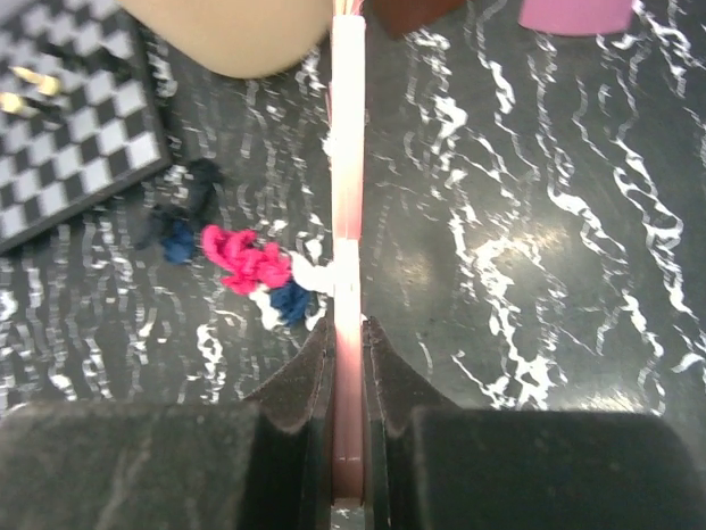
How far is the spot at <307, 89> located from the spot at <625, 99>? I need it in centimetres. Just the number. 31
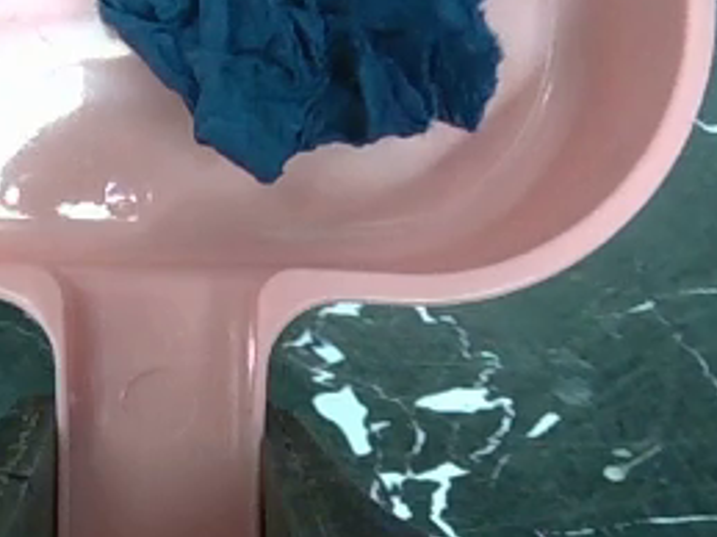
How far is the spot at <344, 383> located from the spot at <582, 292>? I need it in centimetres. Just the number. 4
